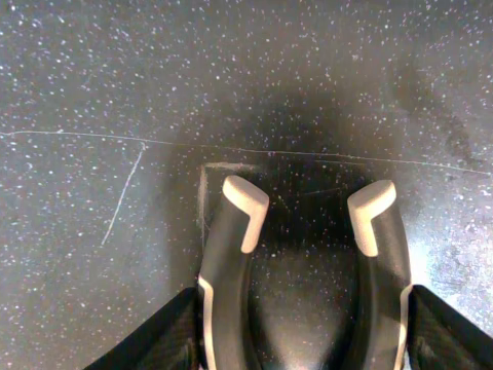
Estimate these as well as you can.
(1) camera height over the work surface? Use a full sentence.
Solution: The lens's height over the work surface is 9.6 centimetres.
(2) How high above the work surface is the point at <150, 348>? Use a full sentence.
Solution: Measured up from the work surface, the point at <150, 348> is at 3.8 centimetres.
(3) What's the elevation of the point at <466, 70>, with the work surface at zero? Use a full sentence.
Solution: The point at <466, 70> is 0.0 centimetres above the work surface.
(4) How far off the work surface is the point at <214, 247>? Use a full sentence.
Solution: Relative to the work surface, the height of the point at <214, 247> is 1.6 centimetres.
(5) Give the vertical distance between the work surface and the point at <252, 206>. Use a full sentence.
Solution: The point at <252, 206> is 1.7 centimetres above the work surface.
